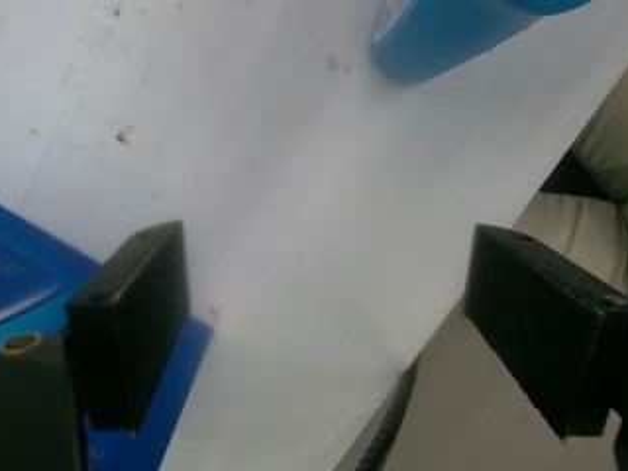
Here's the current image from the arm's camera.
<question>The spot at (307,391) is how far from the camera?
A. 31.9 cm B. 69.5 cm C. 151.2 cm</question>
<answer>A</answer>
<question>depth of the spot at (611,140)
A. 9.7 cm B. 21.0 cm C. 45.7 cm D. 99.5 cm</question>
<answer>C</answer>
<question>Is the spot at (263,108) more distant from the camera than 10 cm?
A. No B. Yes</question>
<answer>B</answer>
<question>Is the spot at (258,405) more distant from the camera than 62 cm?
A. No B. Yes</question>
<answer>A</answer>
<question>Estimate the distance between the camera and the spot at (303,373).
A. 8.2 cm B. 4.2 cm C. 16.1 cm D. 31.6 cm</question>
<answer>D</answer>
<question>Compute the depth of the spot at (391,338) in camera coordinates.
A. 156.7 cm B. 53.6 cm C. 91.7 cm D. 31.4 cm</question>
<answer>D</answer>
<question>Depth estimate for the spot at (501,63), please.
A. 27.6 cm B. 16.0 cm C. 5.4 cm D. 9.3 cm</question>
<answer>A</answer>
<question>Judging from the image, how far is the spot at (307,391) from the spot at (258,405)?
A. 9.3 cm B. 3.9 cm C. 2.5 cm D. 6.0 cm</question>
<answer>B</answer>
